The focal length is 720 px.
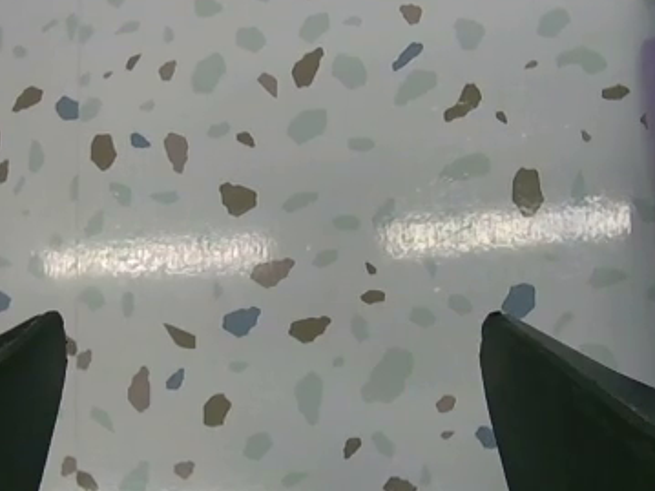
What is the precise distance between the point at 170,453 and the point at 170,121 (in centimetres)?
15.8

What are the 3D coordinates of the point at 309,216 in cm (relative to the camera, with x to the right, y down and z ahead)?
(-0.9, -1.3, 32.5)

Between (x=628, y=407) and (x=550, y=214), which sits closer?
(x=628, y=407)

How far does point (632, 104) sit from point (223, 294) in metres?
0.191

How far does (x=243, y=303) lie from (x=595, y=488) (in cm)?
23.9

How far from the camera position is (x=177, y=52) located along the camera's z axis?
0.351 m

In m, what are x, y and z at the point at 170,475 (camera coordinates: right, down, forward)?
(-0.072, 0.105, 0.324)

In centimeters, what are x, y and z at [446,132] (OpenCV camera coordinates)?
(5.1, -4.9, 31.5)

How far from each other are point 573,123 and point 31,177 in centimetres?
26.1

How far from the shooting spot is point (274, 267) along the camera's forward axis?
12.81 inches

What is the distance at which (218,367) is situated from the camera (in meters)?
0.326

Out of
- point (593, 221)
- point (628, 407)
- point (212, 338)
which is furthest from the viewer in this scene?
point (212, 338)

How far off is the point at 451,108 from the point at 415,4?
0.052 meters

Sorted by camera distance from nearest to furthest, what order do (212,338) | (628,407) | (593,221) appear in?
(628,407) < (593,221) < (212,338)

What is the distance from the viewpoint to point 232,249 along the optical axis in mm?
331

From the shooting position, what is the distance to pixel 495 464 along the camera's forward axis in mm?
294

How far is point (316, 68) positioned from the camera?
0.333 metres

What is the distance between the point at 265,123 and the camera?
0.335m

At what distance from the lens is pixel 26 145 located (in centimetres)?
36.5

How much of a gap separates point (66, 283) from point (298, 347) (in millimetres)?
123

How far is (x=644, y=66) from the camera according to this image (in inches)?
11.79

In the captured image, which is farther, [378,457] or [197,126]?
[197,126]

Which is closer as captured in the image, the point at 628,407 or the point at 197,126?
the point at 628,407
